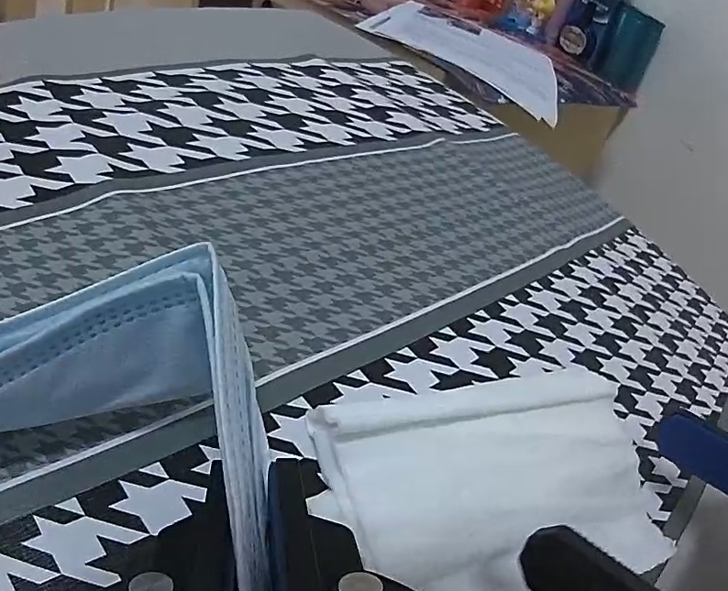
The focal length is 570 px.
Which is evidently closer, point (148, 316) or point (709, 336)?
point (148, 316)

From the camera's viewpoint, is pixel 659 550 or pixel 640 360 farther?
pixel 640 360

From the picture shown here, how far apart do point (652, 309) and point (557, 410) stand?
150 mm

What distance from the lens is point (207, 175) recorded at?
0.784 ft

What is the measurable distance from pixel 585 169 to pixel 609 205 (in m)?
0.641

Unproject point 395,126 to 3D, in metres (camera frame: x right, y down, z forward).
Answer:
(0.023, -0.106, 0.347)

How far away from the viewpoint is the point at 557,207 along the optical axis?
33.7 centimetres

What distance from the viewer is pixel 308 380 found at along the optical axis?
172 millimetres

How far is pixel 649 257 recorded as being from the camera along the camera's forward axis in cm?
34.4

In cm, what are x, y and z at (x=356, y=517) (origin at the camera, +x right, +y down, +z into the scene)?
(-0.1, 5.6, 13.5)

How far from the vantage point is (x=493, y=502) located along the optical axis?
15.1cm

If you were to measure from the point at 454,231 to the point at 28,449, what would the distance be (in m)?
0.209

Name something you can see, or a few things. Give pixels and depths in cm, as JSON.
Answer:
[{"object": "blue mask", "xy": [83, 353], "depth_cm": 10.9}, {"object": "bench", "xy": [340, 234], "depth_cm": 23.7}]

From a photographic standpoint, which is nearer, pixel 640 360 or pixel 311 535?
pixel 311 535

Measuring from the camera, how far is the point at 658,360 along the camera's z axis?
25.5cm

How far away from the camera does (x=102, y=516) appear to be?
0.388ft

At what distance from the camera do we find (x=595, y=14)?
817mm
